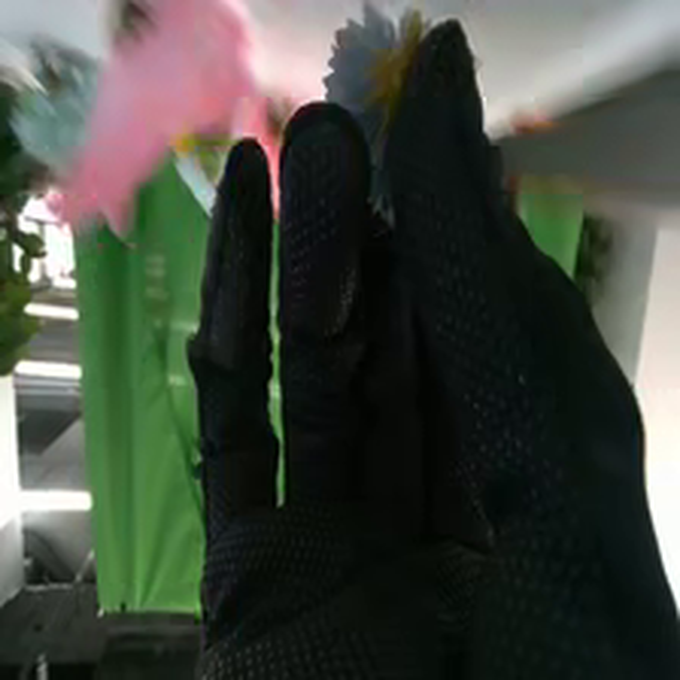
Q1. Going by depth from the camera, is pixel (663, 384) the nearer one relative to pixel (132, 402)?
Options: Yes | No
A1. No

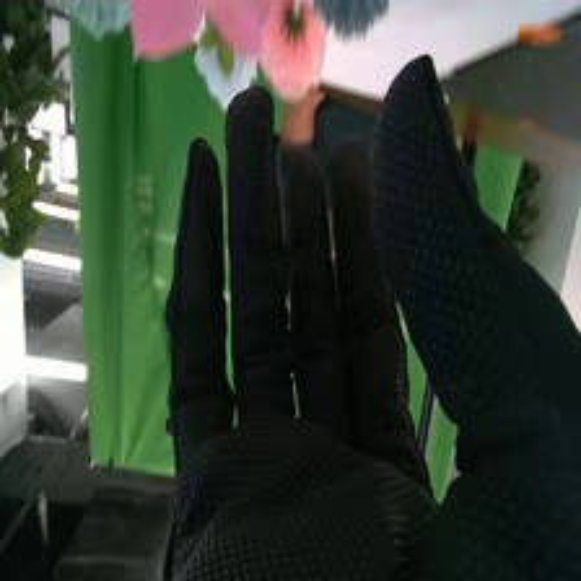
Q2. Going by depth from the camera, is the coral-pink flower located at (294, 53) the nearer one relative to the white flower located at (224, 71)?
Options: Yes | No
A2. Yes

